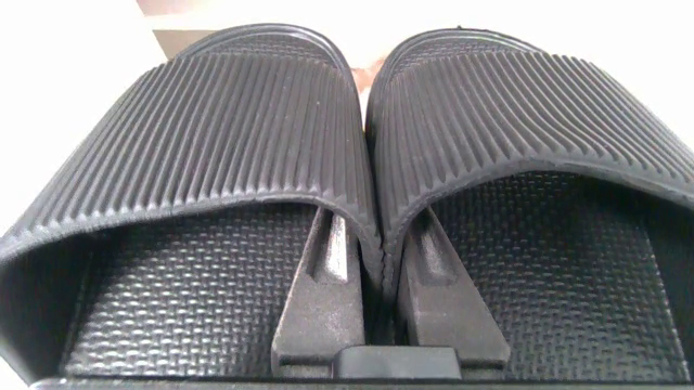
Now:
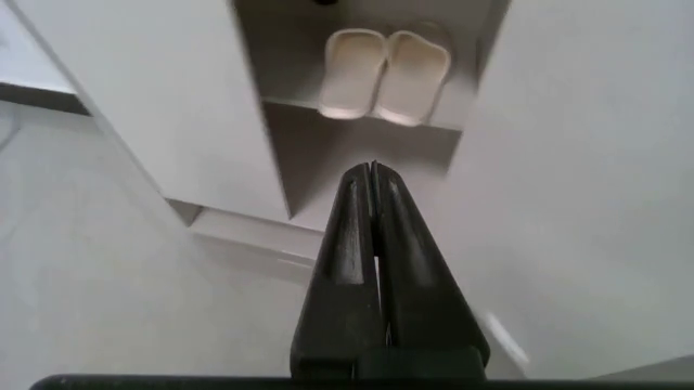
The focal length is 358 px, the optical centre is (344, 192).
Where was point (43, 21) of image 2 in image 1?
out of view
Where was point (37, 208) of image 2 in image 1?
out of view
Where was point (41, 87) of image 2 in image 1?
out of view
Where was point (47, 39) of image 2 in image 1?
out of view
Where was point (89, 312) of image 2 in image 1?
out of view
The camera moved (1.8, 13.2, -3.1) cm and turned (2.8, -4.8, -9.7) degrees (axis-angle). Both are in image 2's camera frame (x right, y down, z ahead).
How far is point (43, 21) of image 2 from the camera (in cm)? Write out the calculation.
Match in image 1: out of view, so can't triangulate
Depth by eye ≈ 42.5 cm
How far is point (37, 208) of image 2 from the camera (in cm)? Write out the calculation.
Match in image 1: out of view, so can't triangulate
Depth by eye ≈ 92.6 cm
